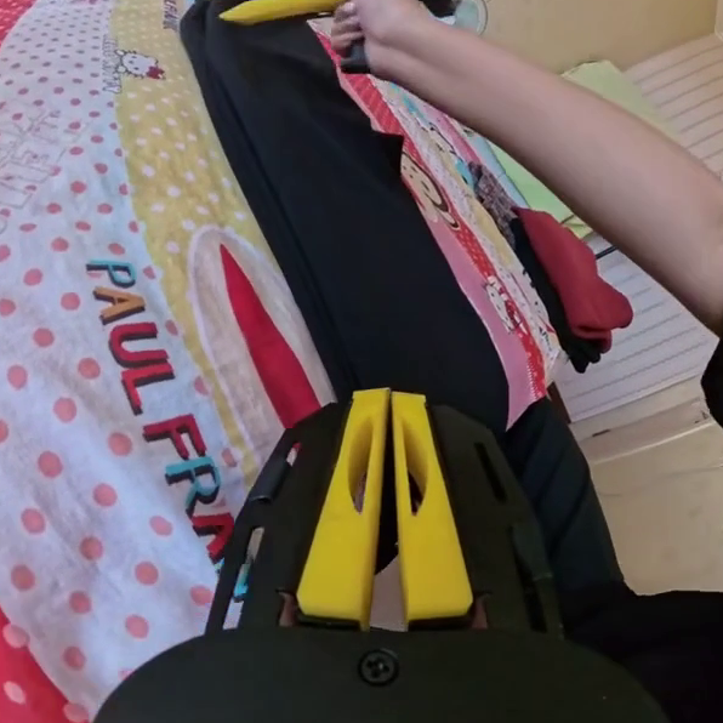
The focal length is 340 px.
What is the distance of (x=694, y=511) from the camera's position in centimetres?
72.6

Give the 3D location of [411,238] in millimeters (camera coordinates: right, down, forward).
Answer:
(48, -123, 331)

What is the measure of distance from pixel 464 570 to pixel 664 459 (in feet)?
5.662

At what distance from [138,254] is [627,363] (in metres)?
2.459

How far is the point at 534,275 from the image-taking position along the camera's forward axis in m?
0.731

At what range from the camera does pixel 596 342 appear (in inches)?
27.67

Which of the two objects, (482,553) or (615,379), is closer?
(482,553)

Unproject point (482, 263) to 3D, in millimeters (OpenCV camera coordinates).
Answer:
(187, -157, 512)

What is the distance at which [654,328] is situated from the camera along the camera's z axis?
1660 millimetres

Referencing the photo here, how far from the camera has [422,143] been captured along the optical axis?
65.1 cm

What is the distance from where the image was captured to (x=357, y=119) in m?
0.382

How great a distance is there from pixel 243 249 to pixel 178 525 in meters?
0.152

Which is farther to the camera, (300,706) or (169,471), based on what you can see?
(169,471)

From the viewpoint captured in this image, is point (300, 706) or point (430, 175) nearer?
point (300, 706)

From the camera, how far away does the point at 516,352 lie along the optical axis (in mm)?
434

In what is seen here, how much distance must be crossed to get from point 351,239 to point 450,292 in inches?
5.08

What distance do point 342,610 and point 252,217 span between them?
0.223 m

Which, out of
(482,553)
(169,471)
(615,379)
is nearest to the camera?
(482,553)

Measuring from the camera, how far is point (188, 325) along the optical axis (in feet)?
0.479

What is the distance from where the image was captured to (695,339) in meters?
1.500

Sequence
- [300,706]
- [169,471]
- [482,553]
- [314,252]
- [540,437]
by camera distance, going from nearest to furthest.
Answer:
[300,706]
[482,553]
[169,471]
[314,252]
[540,437]

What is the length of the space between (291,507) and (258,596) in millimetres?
23

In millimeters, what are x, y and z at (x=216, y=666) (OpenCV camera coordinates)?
(-26, 49, 40)
